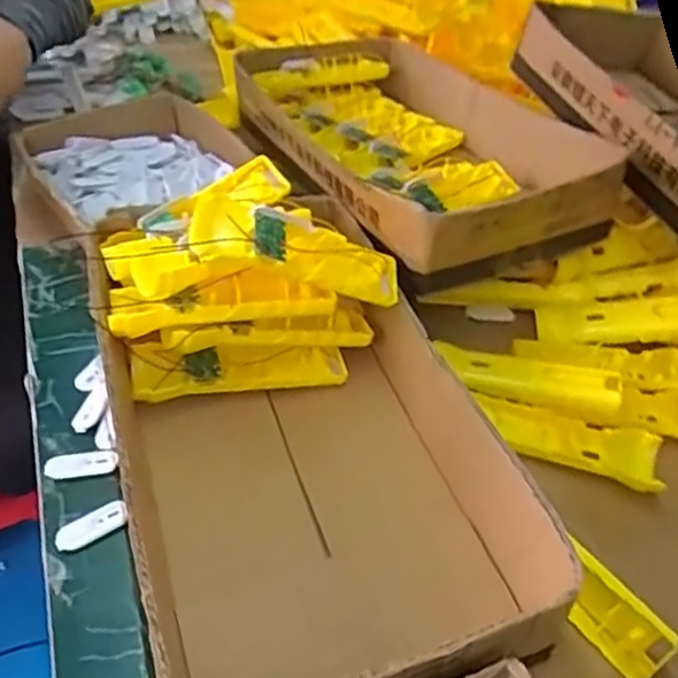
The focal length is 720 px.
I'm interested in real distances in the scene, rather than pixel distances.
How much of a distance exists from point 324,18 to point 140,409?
651 mm

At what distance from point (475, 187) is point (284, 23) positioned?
0.584 m

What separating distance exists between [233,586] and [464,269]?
306mm

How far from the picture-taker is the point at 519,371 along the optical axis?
1.915 feet

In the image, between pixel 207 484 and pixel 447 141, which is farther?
pixel 447 141

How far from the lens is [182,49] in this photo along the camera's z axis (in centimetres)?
107.3

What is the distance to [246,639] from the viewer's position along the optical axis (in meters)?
0.466

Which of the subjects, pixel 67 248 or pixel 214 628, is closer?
pixel 214 628

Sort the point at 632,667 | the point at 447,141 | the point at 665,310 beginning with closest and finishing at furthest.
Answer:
the point at 632,667 < the point at 665,310 < the point at 447,141

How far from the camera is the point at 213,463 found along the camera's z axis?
0.481m

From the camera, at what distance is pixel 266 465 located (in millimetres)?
475

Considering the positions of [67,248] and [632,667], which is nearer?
[632,667]

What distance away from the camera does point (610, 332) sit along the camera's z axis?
2.063ft

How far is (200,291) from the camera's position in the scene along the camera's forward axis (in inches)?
20.51

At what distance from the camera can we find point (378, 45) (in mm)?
867

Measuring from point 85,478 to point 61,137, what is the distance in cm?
43.1

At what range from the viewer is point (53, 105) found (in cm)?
92.7

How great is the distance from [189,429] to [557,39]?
21.04 inches

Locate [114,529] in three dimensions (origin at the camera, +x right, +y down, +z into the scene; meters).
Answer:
(-0.151, 0.128, 0.483)

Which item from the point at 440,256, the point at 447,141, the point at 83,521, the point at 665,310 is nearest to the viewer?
the point at 83,521

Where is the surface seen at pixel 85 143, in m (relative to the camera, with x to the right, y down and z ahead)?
(-0.271, -0.210, 0.768)

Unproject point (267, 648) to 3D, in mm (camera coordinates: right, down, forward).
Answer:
(-47, 203, 471)

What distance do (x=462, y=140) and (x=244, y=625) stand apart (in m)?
0.572
